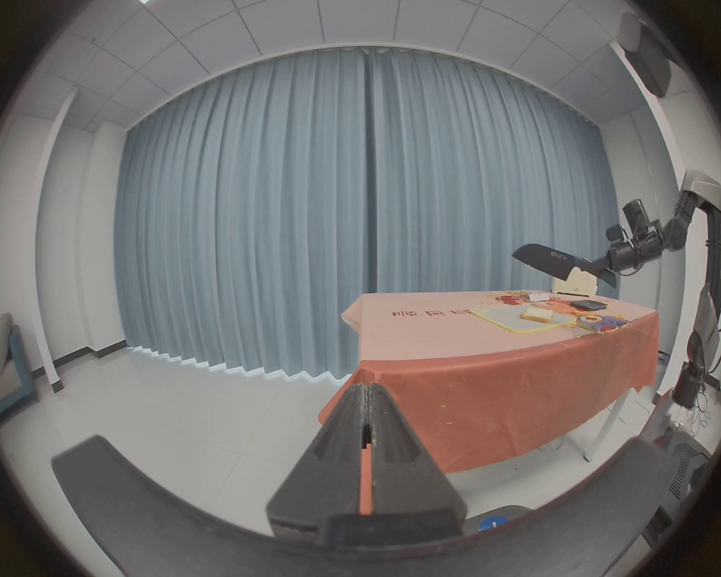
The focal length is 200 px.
The scene depth at pixel column 405, row 208 is 1.246 m.
The camera's distance to pixel column 299, row 192 comes out to 1.246 m.
Measured from the camera, pixel column 401, row 334 is 0.373 m away.
By my estimate, pixel column 196, row 411 is 0.895 m from the camera.
Pixel column 327, row 376 lies at roughly 1.507 m from the camera.
The distance separating pixel column 210, row 397 and pixel column 196, row 411 is roughly 0.182 m.
Pixel column 299, row 192 and pixel column 327, row 376 sit about 1.421 m from each other.
From where the picture was taken, pixel column 374, row 165 is about 1.198 m away.
